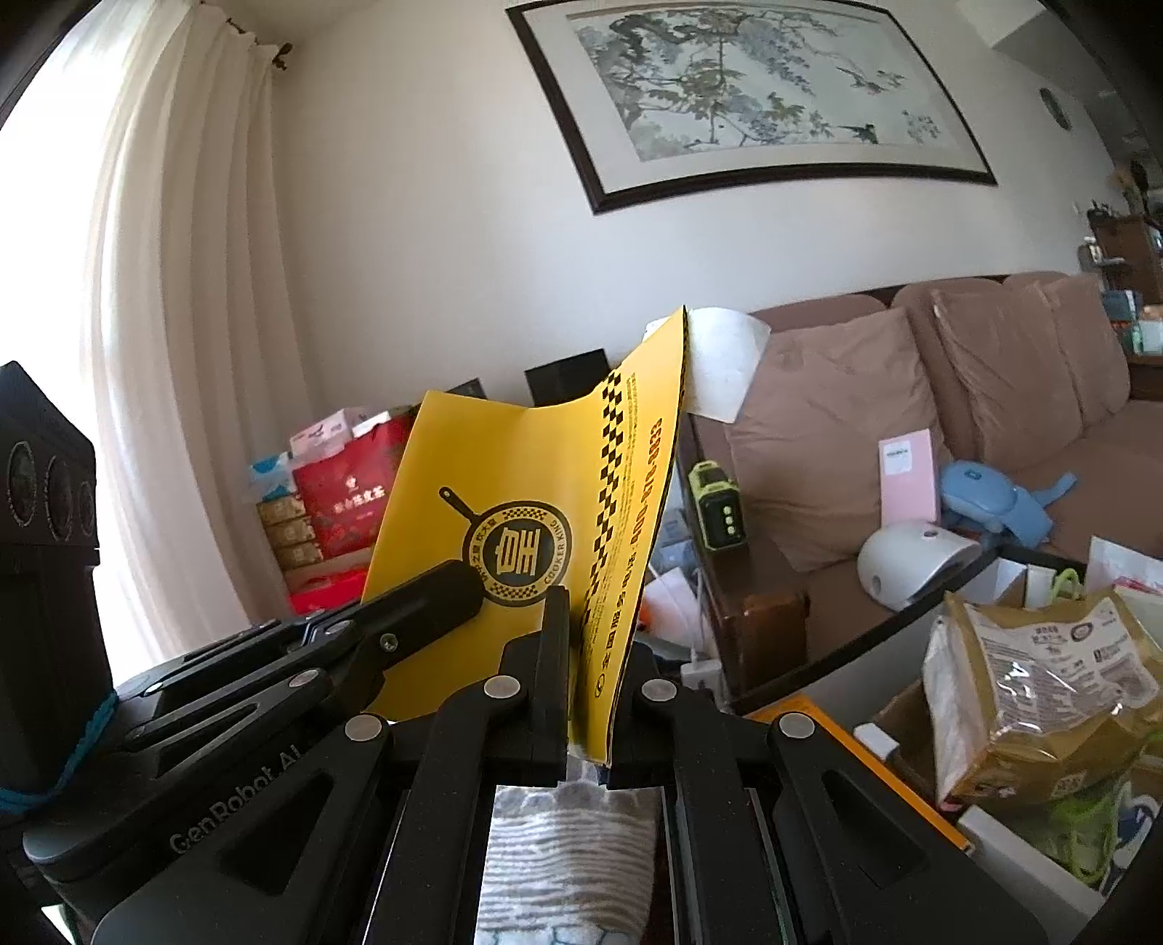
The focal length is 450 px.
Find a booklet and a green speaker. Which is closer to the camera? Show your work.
Booklet: at (524, 495), depth ≈ 15.2 cm
Green speaker: at (717, 513), depth ≈ 55.7 cm
Depths: 15.2 < 55.7
Closer: booklet
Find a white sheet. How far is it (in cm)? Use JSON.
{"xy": [724, 364], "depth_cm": 10.7}
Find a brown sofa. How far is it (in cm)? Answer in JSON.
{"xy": [946, 393], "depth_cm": 77.2}
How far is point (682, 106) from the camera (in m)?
0.93
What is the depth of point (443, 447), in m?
0.15
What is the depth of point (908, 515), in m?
0.61
